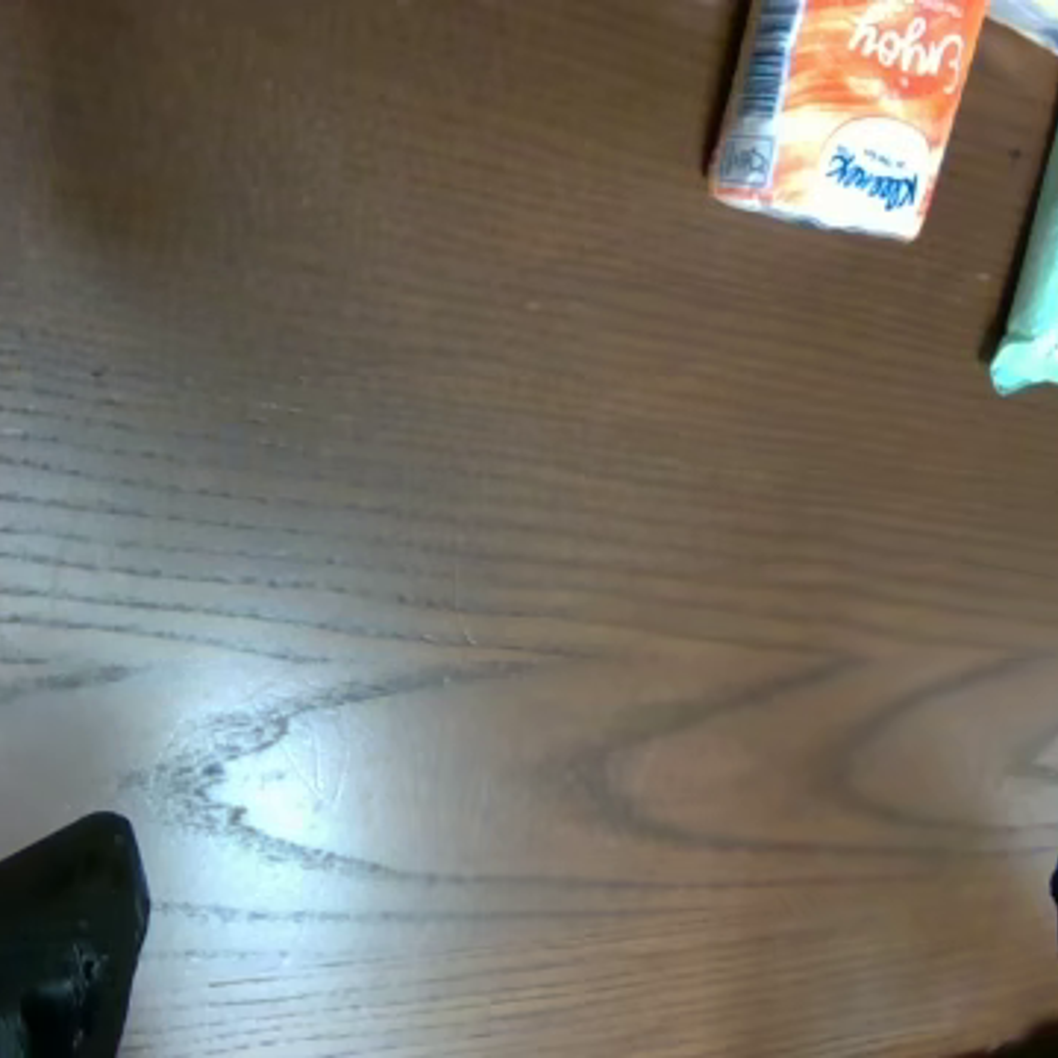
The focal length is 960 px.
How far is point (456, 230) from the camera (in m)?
0.225
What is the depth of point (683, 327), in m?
0.256
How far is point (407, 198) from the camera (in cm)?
21.8
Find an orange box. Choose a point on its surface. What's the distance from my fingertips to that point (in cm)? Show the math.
Where the fingertips would meet: pixel (582, 869), depth ≈ 9.5 cm
Orange box: pixel (856, 63), depth ≈ 21.7 cm
Forward = object depth - fingertip depth = 21.7 - 9.5 = 12.2 cm
Right of the fingertips ≈ 6.1 cm
Down from the fingertips ≈ -14.1 cm
Straight-line distance = sqrt(forward^2 + right^2 + down^2) = sqrt(12.2^2 + 6.1^2 + (-14.1)^2) = 19.6 cm
